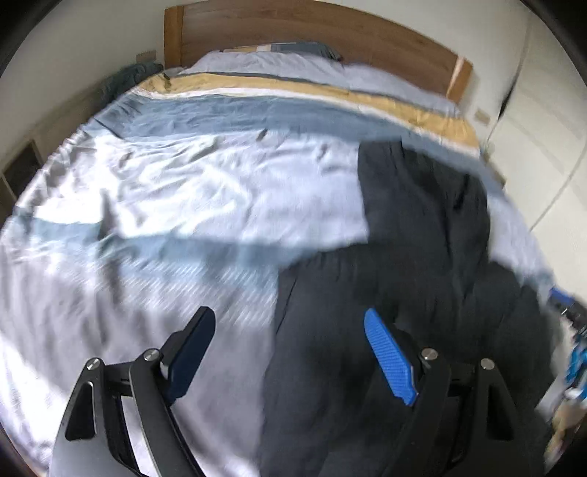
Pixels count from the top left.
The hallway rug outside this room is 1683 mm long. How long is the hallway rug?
The hallway rug is 1683 mm long.
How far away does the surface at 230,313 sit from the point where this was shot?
0.233 m
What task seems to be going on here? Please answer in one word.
Folding
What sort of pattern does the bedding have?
Broad white, blue-grey and yellow stripes
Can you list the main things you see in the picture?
Bed, bedding, dark garment, wooden headboard, gripper fingers
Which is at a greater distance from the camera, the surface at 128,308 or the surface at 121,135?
the surface at 121,135
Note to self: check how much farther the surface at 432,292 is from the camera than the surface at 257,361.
0.033 m
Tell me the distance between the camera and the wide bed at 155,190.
0.329 m
